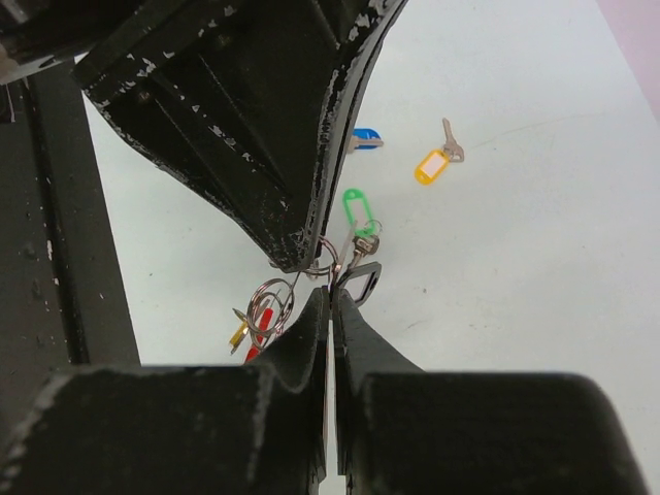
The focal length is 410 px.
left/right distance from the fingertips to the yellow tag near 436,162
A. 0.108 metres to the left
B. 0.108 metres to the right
B. 0.108 metres to the right
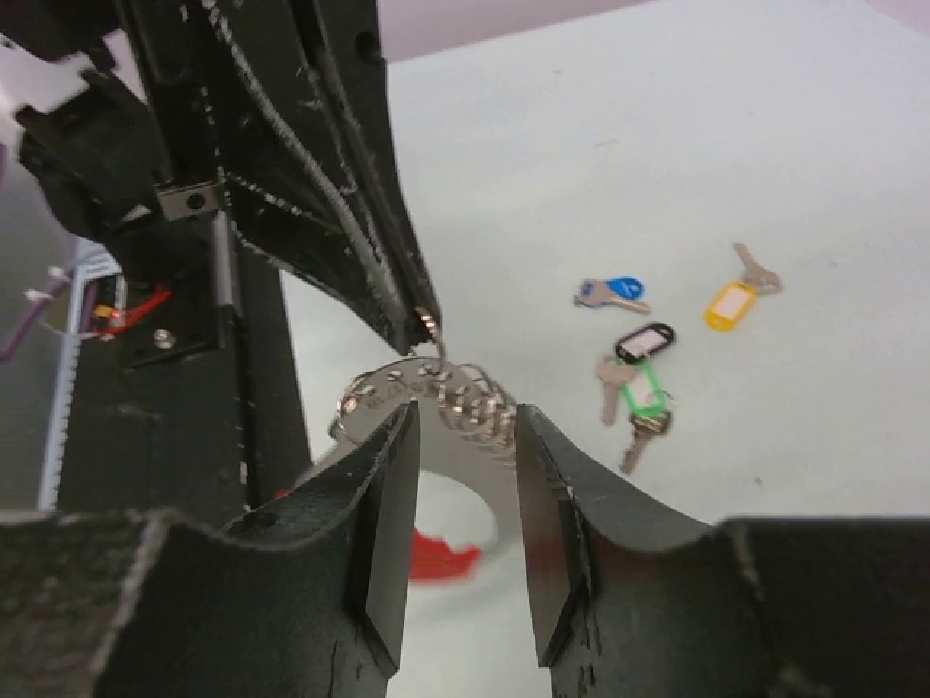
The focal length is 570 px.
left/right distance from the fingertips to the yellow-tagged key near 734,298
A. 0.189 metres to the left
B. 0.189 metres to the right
B. 0.189 metres to the right
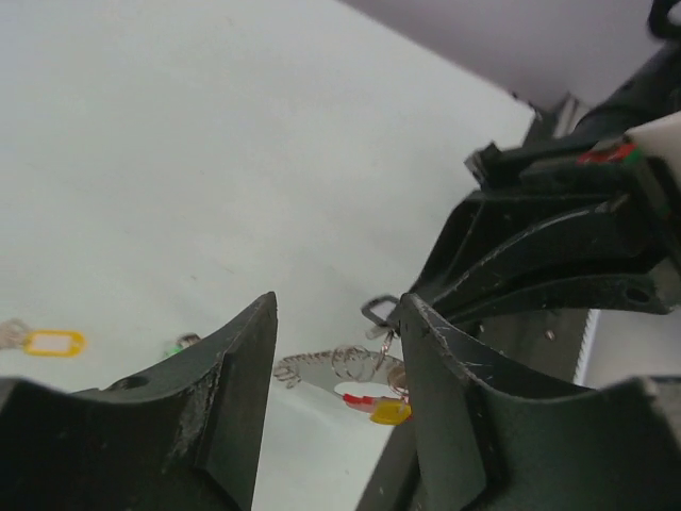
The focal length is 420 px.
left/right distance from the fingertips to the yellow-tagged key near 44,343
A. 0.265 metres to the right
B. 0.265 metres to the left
B. 0.265 metres to the left
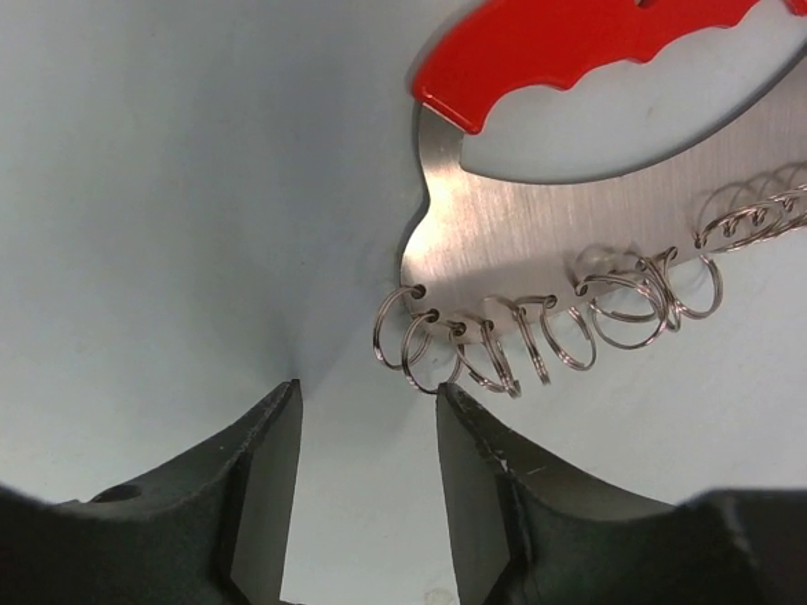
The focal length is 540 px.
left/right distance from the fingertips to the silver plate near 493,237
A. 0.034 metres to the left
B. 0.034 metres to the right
B. 0.034 metres to the right
